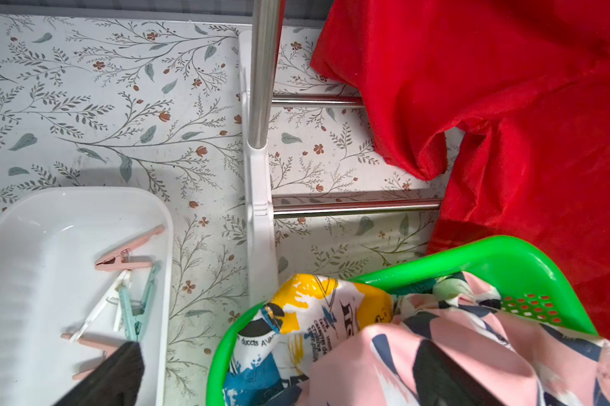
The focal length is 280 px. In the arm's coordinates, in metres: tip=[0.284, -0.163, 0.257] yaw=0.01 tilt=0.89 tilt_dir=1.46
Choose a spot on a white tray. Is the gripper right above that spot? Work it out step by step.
White tray: pixel (10, 259)
Going straight down, the gripper lands at: (253, 341)
Error right in the picture ≈ -0.231 m
Error up in the picture ≈ 0.065 m
Picture right, in the arm's axes = (cos(yaw), sin(yaw)) = (cos(0.01), sin(0.01)) = (1.000, 0.010)
Picture up, in the arm's axes = (-sin(yaw), cos(yaw)) = (-0.010, 1.000)
Move = error right × picture right + error up × picture up = -0.231 × (1.000, 0.010) + 0.065 × (-0.010, 1.000) = (-0.232, 0.063) m
New position = tip + move = (0.284, -0.163) + (-0.232, 0.063) = (0.052, -0.100) m
Distance to move = √((-0.232)² + 0.063²) = 0.240 m
Lined up (within 0.02 m)? 0.240 ≥ 0.02, so no
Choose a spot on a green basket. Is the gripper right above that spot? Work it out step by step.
Green basket: pixel (502, 250)
Going straight down, the gripper lands at: (253, 341)
Error right in the picture ≈ 0.262 m
Error up in the picture ≈ 0.077 m
Picture right, in the arm's axes = (cos(yaw), sin(yaw)) = (cos(0.01), sin(0.01)) = (1.000, 0.010)
Picture up, in the arm's axes = (-sin(yaw), cos(yaw)) = (-0.010, 1.000)
Move = error right × picture right + error up × picture up = 0.262 × (1.000, 0.010) + 0.077 × (-0.010, 1.000) = (0.261, 0.080) m
New position = tip + move = (0.284, -0.163) + (0.261, 0.080) = (0.545, -0.083) m
Distance to move = √(0.261² + 0.080²) = 0.273 m
Lined up (within 0.02 m)? 0.273 ≥ 0.02, so no
